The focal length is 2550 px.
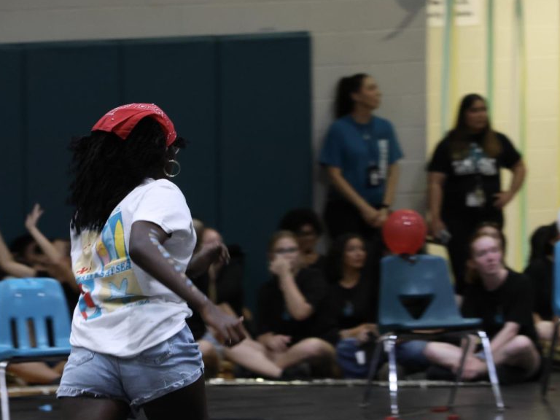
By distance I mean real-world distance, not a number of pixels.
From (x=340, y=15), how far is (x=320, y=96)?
2.32ft

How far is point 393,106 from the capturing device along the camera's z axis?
70.8ft

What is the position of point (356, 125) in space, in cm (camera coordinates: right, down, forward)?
(63, -70, 2101)

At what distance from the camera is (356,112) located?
20993 mm

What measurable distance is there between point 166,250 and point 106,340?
1.01ft

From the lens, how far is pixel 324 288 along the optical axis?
60.6 feet

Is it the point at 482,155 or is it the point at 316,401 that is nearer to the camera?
the point at 316,401

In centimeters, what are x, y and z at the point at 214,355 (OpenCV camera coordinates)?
(-49, 107, 1871)

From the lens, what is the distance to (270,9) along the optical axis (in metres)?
21.7

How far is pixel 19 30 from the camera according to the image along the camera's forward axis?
22.0 meters

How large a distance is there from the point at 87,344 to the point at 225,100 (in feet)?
47.1

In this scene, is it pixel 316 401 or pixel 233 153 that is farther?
pixel 233 153

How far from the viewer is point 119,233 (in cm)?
717

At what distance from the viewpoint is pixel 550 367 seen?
1662 centimetres

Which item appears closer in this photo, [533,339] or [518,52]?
[533,339]

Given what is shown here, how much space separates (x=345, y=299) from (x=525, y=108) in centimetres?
331

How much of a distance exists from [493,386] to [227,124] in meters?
6.47

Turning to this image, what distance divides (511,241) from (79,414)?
1434 centimetres

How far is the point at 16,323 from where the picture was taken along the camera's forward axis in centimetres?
1454

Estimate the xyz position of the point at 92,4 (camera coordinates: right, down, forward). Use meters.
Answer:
(-1.62, -1.77, 21.90)

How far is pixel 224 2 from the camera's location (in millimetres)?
21728
